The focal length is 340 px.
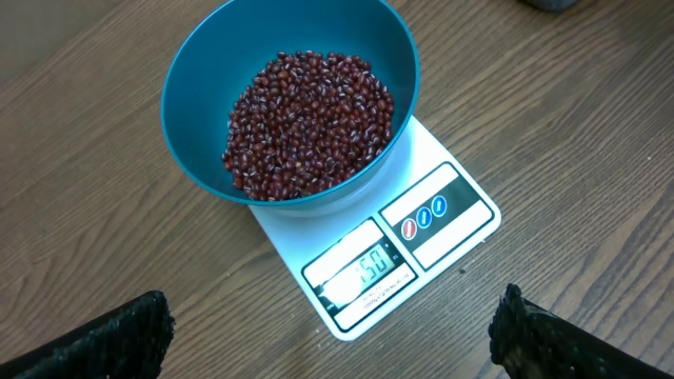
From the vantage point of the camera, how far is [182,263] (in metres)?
0.294

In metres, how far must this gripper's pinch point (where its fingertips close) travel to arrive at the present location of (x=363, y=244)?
0.162

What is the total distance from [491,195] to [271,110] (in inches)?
7.37

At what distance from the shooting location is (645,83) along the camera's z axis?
282 mm

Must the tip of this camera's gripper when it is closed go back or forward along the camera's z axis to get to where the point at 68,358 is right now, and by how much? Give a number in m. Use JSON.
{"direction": "back", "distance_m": 0.033}

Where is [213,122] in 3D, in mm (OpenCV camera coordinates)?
(-97, -53, 264)

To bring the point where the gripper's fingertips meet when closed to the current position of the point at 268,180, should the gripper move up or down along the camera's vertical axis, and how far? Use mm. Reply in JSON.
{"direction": "up", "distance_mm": 41}

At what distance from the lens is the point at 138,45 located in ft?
1.290

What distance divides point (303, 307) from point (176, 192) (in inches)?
6.41

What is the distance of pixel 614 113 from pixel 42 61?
607mm

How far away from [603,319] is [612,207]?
8.2 centimetres

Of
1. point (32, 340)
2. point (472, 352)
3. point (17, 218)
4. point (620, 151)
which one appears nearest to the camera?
point (472, 352)

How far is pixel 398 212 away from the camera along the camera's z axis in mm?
259

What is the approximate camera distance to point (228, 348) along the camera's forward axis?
0.264 meters

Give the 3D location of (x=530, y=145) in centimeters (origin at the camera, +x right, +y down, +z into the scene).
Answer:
(15.8, -3.7, 28.0)

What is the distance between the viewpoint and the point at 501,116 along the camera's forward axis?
29.3 cm

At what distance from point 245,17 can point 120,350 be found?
240mm

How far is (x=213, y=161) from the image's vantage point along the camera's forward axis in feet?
0.818

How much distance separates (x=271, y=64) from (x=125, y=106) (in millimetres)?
193

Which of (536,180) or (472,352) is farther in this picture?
(536,180)

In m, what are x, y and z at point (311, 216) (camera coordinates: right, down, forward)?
(-0.021, 0.020, 0.262)

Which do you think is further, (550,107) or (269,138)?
(550,107)

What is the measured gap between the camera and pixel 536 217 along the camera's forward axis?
0.855 feet

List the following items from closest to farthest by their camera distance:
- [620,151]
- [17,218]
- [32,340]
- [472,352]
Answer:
[472,352], [620,151], [32,340], [17,218]

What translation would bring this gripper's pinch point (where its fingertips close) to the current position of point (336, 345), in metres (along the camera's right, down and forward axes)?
(0.000, 0.081, 0.158)

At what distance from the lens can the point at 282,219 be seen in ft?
0.885

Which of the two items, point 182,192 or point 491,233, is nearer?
point 491,233
